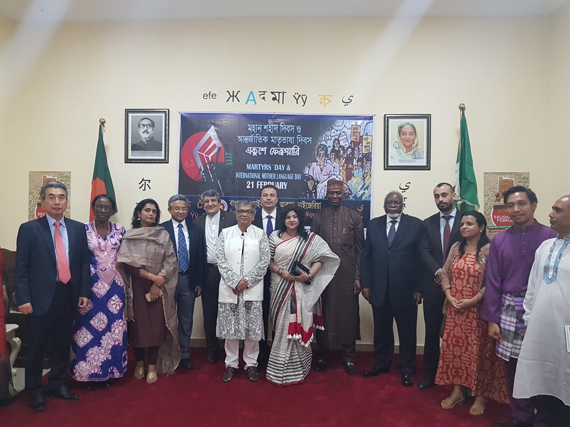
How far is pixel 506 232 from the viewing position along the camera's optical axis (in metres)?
2.78

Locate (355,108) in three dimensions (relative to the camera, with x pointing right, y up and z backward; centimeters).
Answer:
(81, 121, -440)

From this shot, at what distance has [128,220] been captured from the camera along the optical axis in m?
4.54

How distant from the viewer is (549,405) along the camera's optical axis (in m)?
2.56

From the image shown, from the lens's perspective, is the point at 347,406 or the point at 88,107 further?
the point at 88,107

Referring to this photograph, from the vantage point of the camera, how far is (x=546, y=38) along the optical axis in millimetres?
4289

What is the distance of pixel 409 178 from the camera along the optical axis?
436 centimetres

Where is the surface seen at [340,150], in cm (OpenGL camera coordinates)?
(64, 72, -439)

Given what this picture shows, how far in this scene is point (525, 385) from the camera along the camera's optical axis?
247 cm

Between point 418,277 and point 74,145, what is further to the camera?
point 74,145

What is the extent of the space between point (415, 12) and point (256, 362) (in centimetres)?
410

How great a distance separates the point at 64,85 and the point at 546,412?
5.61 m

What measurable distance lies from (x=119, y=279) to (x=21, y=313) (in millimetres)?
1308

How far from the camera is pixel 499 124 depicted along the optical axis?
432 centimetres

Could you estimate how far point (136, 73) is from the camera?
4508mm

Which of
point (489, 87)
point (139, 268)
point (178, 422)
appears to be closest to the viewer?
point (178, 422)

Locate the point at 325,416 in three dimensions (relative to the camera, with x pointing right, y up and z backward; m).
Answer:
(0.30, -1.51, -2.85)

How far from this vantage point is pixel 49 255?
2914mm

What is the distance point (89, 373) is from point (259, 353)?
1474mm

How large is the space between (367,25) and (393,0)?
1.35 ft

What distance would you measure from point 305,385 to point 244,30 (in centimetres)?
388

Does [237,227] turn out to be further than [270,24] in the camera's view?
No

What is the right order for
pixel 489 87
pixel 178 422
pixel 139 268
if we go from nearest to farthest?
pixel 178 422 → pixel 139 268 → pixel 489 87
